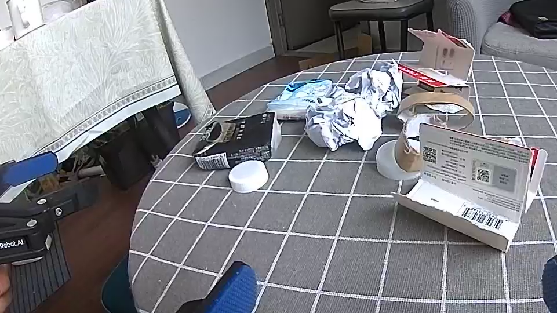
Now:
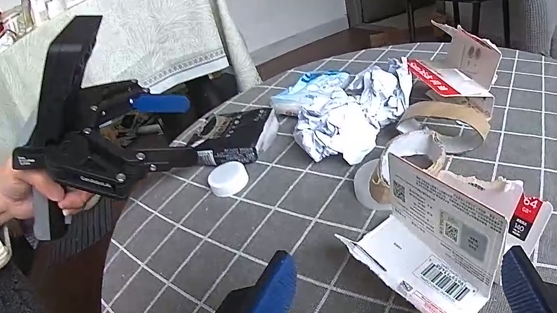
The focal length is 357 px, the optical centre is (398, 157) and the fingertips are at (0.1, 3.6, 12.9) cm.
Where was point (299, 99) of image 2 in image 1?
[296, 104]
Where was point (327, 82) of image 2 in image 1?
[314, 88]
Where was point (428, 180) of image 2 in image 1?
[460, 137]
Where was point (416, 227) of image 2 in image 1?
[447, 182]
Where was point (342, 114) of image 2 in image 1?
[352, 107]
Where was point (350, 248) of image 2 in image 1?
[403, 202]
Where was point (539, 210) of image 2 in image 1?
[537, 156]
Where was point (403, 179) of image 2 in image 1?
[434, 143]
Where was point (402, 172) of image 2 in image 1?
[434, 137]
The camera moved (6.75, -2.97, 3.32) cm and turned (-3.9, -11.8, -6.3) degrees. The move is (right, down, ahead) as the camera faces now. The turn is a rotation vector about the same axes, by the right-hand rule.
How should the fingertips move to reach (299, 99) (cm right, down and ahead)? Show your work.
Same point in image 1: (296, 104)
Lens distortion: small
Without the rotation = (296, 104) rotated by (3.9, 11.8, 6.3) degrees = (379, 74)
Parallax in x = 379 - 299 = 80 px
Pixels from centre = 379 - 398 = -19 px
Depth = (focal length * move right - pixels from centre * move ahead) / parallax = (357 * 6.75 - (-19) * 3.32) / 80 = (2409.75 - (-63.08)) / 80 = 2472.83 / 80 = 30.9 cm
Right of the camera: about -8.8 cm
Down from the camera: about -5.2 cm
From the fingertips = (right, down, depth) - fingertips = (-8.8, -5.2, 30.9) - (0.1, 3.6, 12.9) = (-8.9, -8.8, 18.0) cm
Is that point where the fingertips would close? no
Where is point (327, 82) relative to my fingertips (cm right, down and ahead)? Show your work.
Same point in image 1: (314, 88)
Lens distortion: small
Without the rotation = (314, 88) rotated by (3.9, 11.8, 6.3) degrees = (397, 60)
Parallax in x = 397 - 327 = 70 px
Pixels from centre = 397 - 398 = -1 px
Depth = (focal length * move right - pixels from centre * move ahead) / parallax = (357 * 6.75 - (-1) * 3.32) / 70 = (2409.75 - (-3.32)) / 70 = 2413.07 / 70 = 34.5 cm
Right of the camera: about -7.0 cm
Down from the camera: about -7.5 cm
From the fingertips = (right, down, depth) - fingertips = (-7.0, -7.5, 34.5) - (0.1, 3.6, 12.9) = (-7.1, -11.1, 21.6) cm
Is that point where the fingertips would close? no
